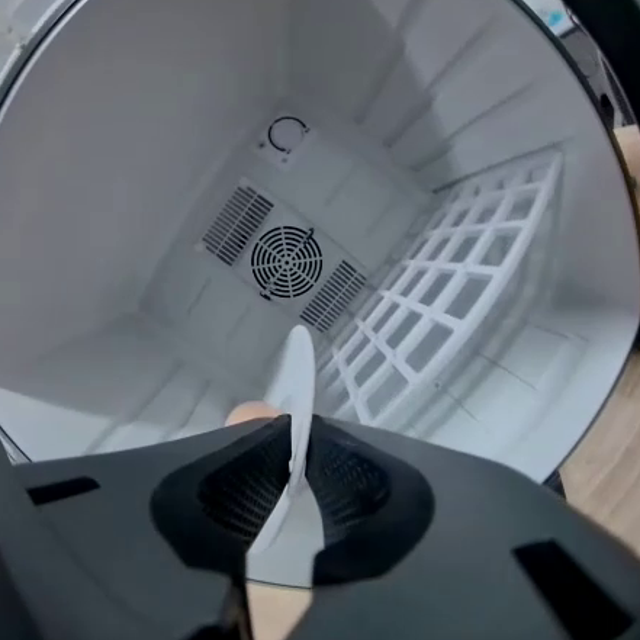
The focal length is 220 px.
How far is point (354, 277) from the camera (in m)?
0.256
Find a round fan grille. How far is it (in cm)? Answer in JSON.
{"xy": [288, 254], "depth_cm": 24.2}
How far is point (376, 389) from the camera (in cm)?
11.9
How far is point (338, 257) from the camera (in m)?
0.249
